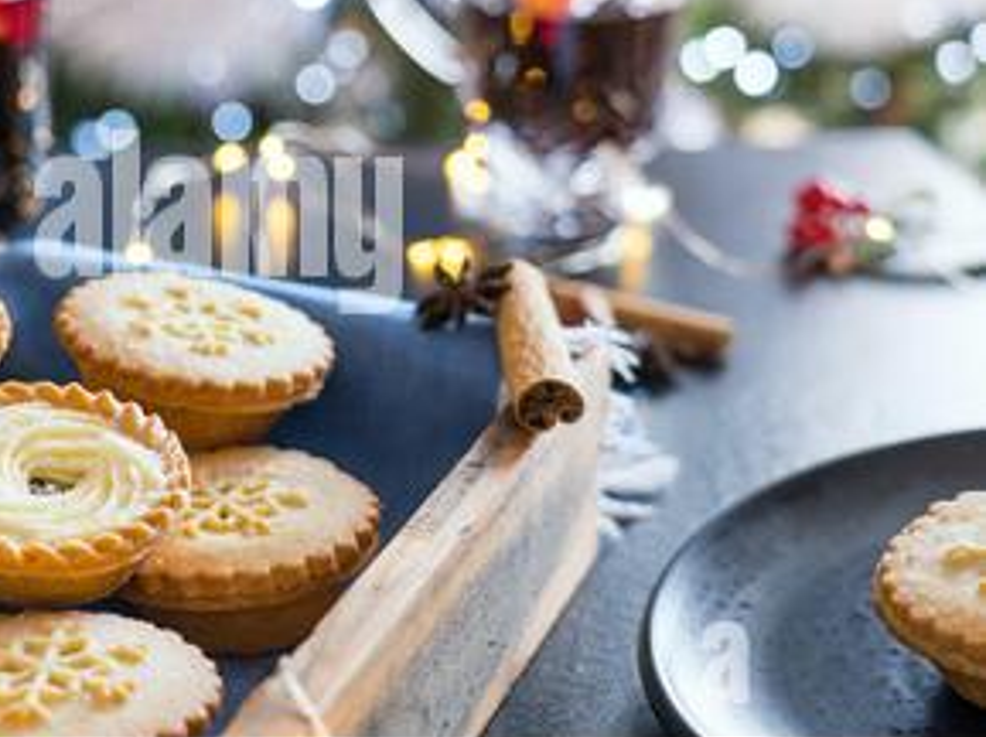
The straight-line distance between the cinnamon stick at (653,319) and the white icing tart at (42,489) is 23.8 centimetres.
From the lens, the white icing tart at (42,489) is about 78.0 centimetres away.
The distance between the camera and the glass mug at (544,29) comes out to 100.3 centimetres.
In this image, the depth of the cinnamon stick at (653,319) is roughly 94.6 centimetres.
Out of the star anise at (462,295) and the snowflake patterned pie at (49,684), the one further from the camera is the star anise.
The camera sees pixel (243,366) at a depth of 81.6 centimetres.
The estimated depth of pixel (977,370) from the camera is 94.5 centimetres.
